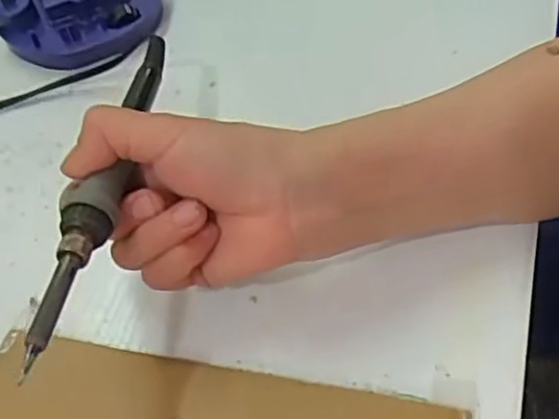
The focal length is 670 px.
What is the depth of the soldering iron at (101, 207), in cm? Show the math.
Edges: (163, 60), (23, 344)
Real size across the view ≈ 13.9 cm
Size in the image = √((163 - 23)² + (344 - 60)²) = 317 px
Depth = focal length × real size / size in the image = 670 × 13.9 / 317 = 29.4 cm
